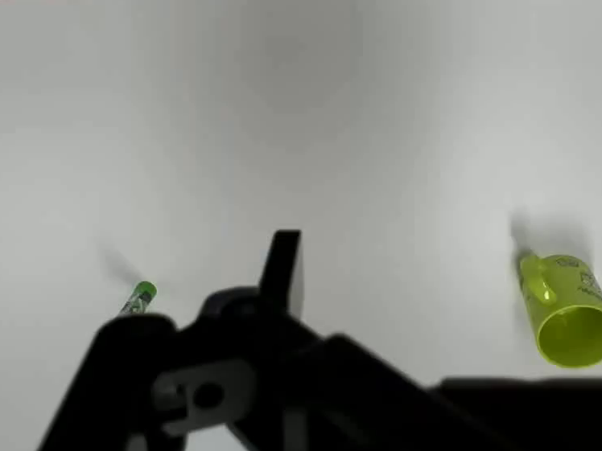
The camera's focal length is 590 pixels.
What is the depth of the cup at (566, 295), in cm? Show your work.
Physical size ≈ 12.2 cm
Edge pixels: (555, 254), (585, 365)
Size in the image = √((585 - 555)² + (365 - 254)²) = 115 px
Distance from the camera = focal length × physical size / size in the image = 590 × 12.2 / 115 = 62.6 cm
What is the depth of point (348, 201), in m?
0.676
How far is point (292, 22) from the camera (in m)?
0.592
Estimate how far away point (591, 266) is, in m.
0.690
